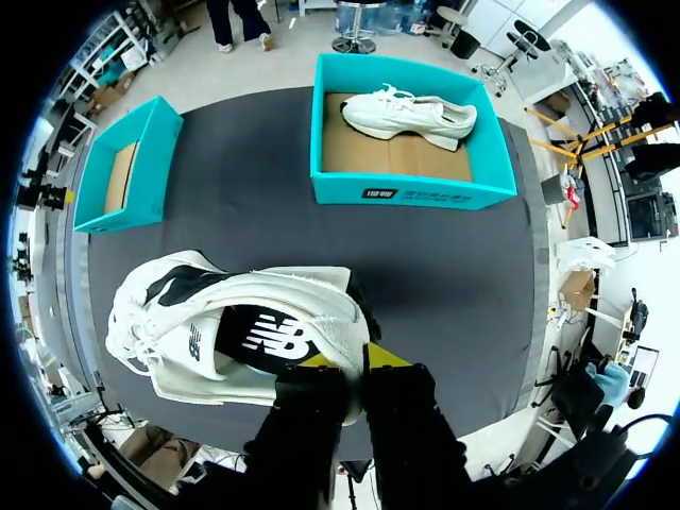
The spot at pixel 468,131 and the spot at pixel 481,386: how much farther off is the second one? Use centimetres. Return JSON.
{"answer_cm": 8.9}
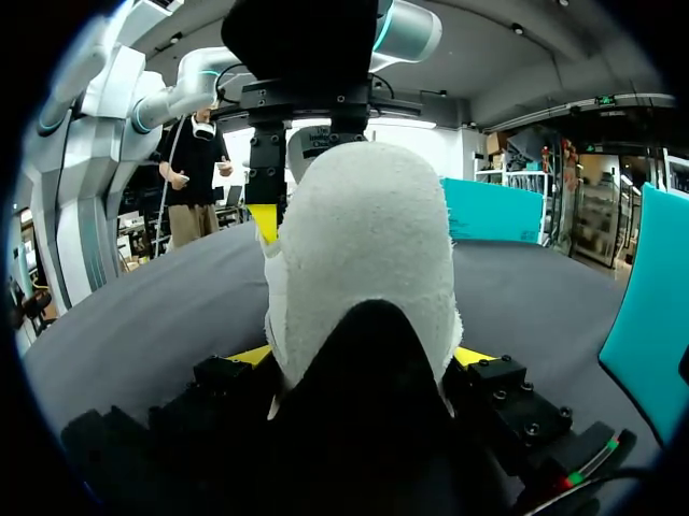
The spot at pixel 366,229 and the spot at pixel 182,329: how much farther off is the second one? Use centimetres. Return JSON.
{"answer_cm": 8.6}
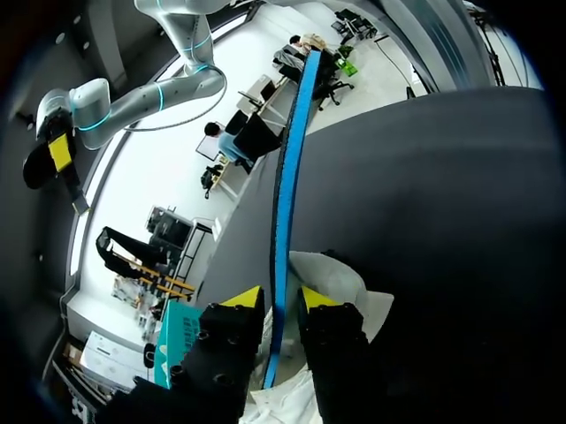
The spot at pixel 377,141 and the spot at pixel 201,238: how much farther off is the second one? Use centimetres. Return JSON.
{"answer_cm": 254.6}
